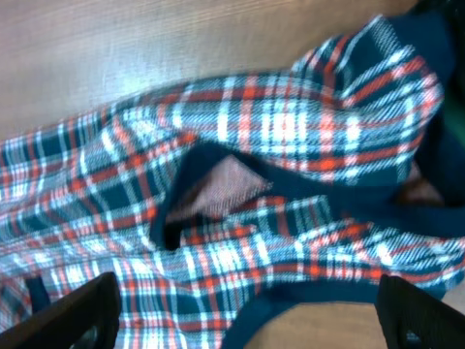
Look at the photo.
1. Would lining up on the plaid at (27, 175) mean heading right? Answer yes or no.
No
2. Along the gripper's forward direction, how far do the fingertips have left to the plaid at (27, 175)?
About 0.19 m
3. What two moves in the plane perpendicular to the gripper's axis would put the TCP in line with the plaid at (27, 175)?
0.21 m to the left, then 0.05 m down
